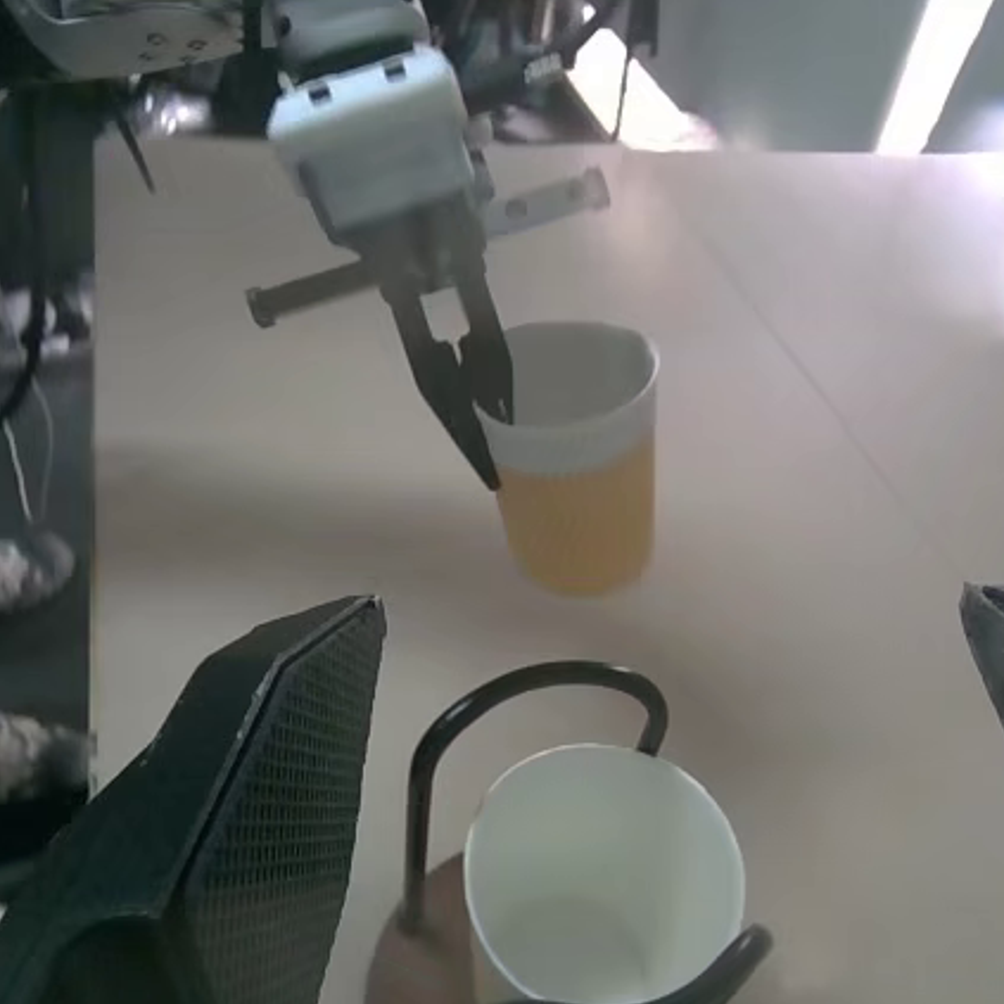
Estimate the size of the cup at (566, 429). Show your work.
Real size: about 9.6 cm
Endpoints: (561, 592), (570, 323)
Size in the image = sqrt((570 - 561)^2 + (592 - 323)^2) = 269 px
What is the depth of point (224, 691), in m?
0.07
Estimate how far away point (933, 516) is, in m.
0.50
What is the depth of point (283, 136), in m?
0.22
